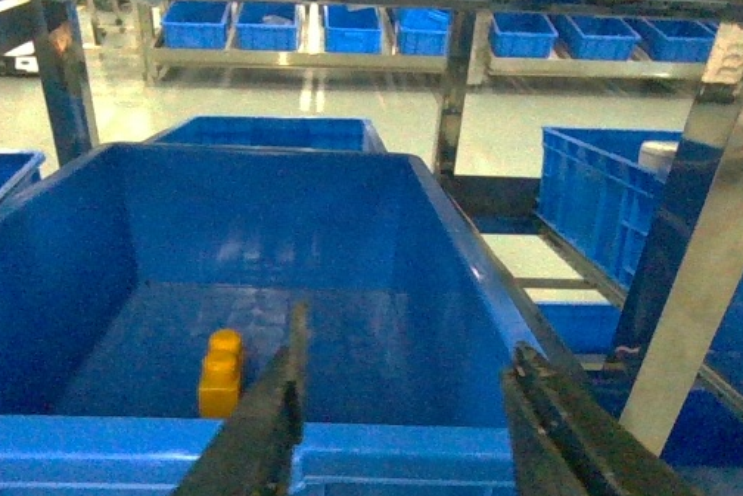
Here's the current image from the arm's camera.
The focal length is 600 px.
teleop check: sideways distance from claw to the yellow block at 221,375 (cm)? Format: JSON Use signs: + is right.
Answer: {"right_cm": -10.7}
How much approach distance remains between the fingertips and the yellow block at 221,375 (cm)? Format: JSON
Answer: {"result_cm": 27.2}
